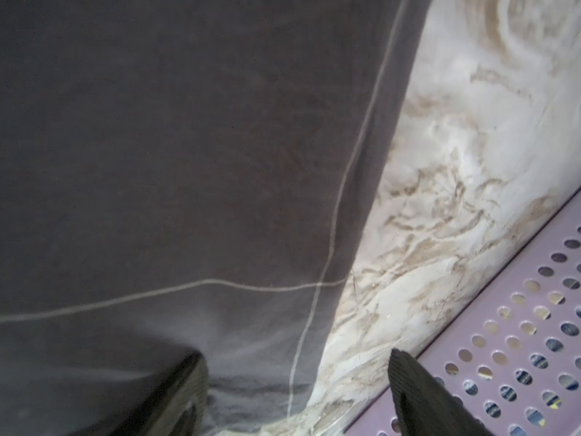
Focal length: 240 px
The range from the camera to the surface at (382,327) is 153 millimeters.
Comparing the surface at (372,376) with the surface at (414,18), the nearer to the camera is the surface at (414,18).
The surface at (399,389) and the surface at (105,122) differ in depth, and the closer of them is the surface at (105,122).
The segment joining the surface at (105,122) and the surface at (544,134) has a length of 204 millimeters.
The camera's distance to the surface at (544,134) comes out to 135 millimeters.
Looking through the camera, the surface at (506,407) is about 153 millimeters away.
